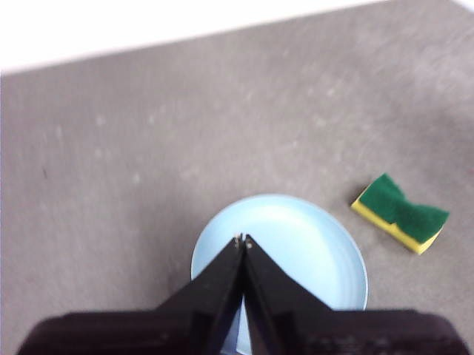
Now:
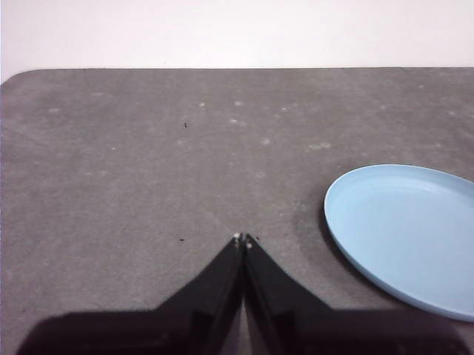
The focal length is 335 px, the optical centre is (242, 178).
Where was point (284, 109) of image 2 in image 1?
[151, 120]
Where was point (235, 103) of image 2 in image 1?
[96, 121]
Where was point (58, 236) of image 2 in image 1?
out of view
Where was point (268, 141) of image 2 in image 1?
[138, 178]
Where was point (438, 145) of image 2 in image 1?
[295, 144]
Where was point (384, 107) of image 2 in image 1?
[249, 96]
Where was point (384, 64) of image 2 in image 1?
[251, 21]
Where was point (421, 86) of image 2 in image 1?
[285, 53]
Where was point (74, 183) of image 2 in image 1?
out of view
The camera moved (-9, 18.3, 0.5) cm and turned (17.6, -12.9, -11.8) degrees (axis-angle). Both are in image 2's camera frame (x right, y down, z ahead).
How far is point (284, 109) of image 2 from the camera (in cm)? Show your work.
Same point in image 1: (151, 120)
Lens distortion: small
Corrected for the turn = (151, 120) rotated by (-17.6, 12.9, 11.8) degrees = (232, 215)
Shift in y = 215 - 109 = 106 px
Pixels from centre = 215 - 178 = 37 px
Depth = (focal length × move down - pixels from centre × move ahead) / shift = (335 × 18.3 - 37 × 0.5) / 106 = (6130.5 - 18.5) / 106 = 6112 / 106 = 57.7 cm
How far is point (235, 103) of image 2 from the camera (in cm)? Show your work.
Same point in image 1: (96, 121)
Lens distortion: small
Corrected for the turn = (96, 121) rotated by (-17.6, 12.9, 11.8) degrees = (184, 206)
Shift in y = 206 - 103 = 103 px
Pixels from centre = 206 - 178 = 28 px
Depth = (focal length × move down - pixels from centre × move ahead) / shift = (335 × 18.3 - 28 × 0.5) / 103 = (6130.5 - 14) / 103 = 6116.5 / 103 = 59.4 cm
